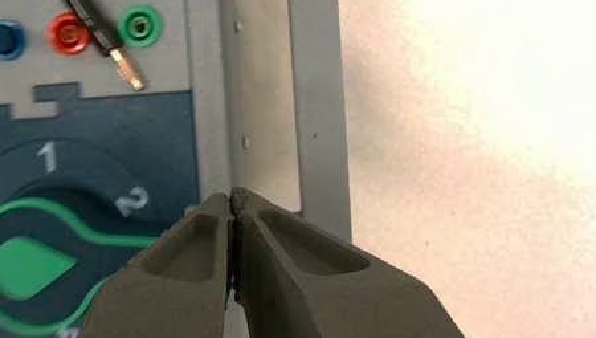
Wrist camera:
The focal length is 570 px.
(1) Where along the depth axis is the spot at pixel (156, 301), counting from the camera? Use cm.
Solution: 7.9 cm.
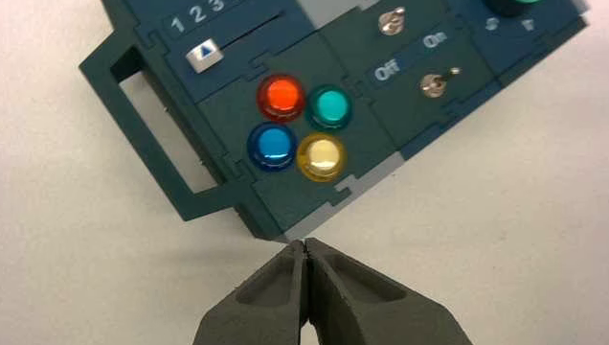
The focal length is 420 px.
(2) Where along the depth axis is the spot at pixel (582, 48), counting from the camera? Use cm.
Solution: 45.5 cm.
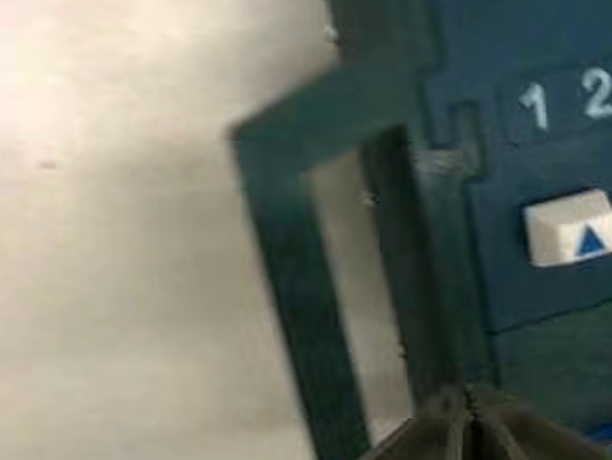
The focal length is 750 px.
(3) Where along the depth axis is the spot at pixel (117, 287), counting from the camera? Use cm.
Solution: 25.3 cm.
